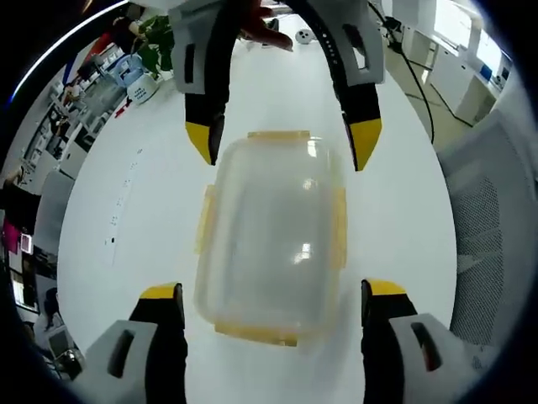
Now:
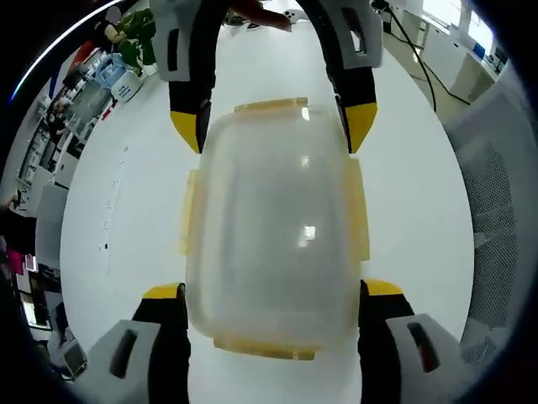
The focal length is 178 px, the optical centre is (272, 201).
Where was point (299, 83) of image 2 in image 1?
[307, 109]
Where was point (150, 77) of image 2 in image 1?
[167, 81]
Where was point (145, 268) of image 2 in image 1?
[150, 264]
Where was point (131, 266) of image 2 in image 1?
[137, 261]
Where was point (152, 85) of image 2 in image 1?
[169, 90]
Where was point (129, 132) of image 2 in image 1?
[143, 134]
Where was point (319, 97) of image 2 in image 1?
[324, 124]
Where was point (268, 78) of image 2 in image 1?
[279, 101]
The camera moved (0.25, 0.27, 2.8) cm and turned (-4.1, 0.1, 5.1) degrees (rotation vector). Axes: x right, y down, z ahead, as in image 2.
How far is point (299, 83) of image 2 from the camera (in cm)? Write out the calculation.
Match in image 1: (307, 109)
Lens distortion: too large to triangulate
Depth by eye ≈ 23.0 cm
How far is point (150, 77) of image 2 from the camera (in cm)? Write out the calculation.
Match in image 1: (167, 81)
Lens distortion: too large to triangulate
Depth by eye ≈ 40.8 cm
